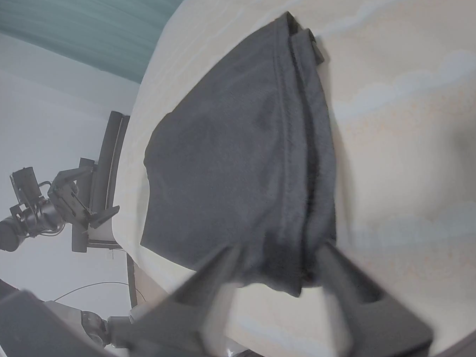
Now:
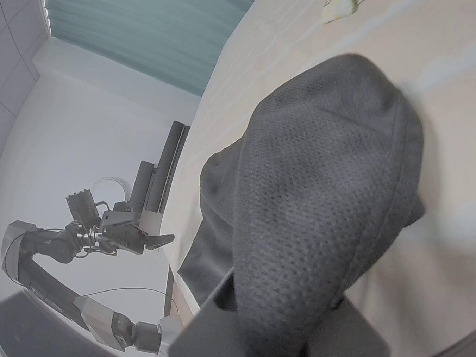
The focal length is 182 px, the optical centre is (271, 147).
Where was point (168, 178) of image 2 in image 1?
[111, 172]
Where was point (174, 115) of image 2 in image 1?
[112, 105]
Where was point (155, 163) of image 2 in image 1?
[96, 159]
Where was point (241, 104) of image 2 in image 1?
[193, 67]
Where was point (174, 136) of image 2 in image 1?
[113, 128]
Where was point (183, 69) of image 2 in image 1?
[121, 53]
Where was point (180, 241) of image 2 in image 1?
[135, 219]
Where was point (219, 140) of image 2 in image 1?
[170, 107]
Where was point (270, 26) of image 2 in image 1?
out of view
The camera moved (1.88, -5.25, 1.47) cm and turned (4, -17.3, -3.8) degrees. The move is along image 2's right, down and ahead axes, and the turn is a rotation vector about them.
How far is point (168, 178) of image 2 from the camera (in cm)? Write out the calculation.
In image 1: (111, 172)
Lens distortion: too large to triangulate
Estimated depth ≈ 209.8 cm
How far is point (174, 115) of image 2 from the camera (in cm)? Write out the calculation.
In image 1: (112, 105)
Lens distortion: too large to triangulate
Estimated depth ≈ 228.6 cm
